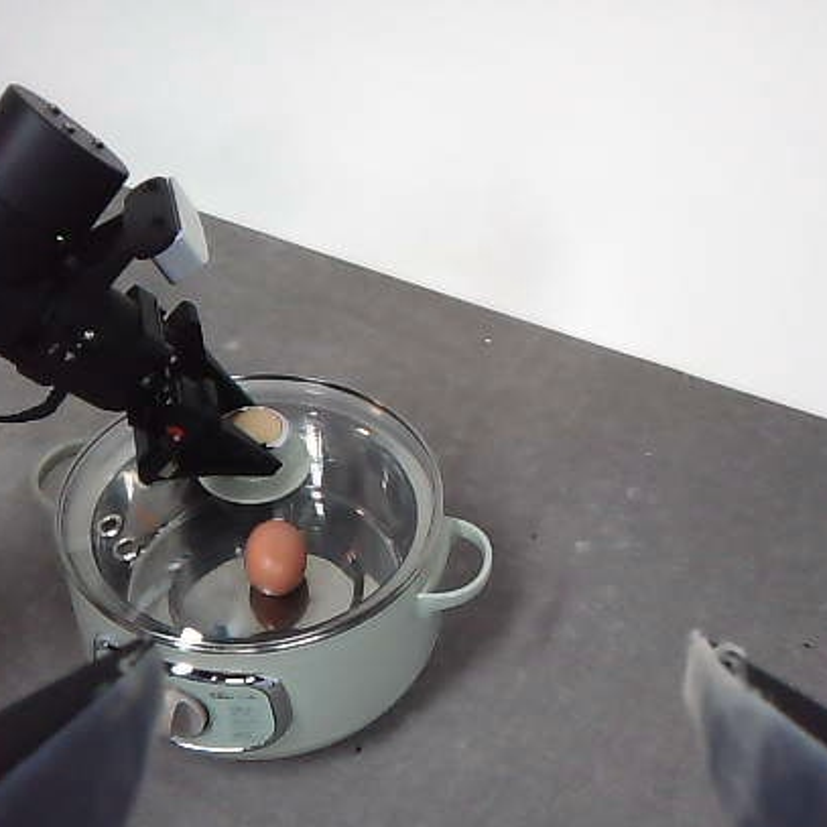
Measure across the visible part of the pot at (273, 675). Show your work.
True size ≈ 22.7 cm
Edges: (80, 629), (441, 511)
Size in pixels = √((441 - 80)² + (629 - 511)²) = 380 px
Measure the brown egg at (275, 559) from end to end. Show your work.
True size ≈ 5.1 cm
Edges: (275, 519), (275, 594)
Size in pixels = 594 - 519 = 75 px
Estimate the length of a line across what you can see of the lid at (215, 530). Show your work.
True size ≈ 23.6 cm
Edges: (69, 578), (432, 459)
Size in pixels = √((432 - 69)² + (578 - 459)²) = 382 px
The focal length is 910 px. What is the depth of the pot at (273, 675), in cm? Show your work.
Distance = focal length × true size / size in pixels = 910 × 22.7 / 380 = 54.4 cm
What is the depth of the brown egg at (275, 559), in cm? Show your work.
Distance = focal length × true size / size in pixels = 910 × 5.1 / 75 = 61.9 cm
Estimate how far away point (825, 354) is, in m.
0.849
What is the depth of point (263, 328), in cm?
92.7
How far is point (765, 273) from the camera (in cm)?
82.8
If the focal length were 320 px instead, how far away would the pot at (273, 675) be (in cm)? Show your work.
Distance = focal length × true size / size in pixels = 320 × 22.7 / 380 = 19.1 cm
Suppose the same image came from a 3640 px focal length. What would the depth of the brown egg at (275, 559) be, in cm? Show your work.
Distance = focal length × true size / size in pixels = 3640 × 5.1 / 75 = 247.5 cm
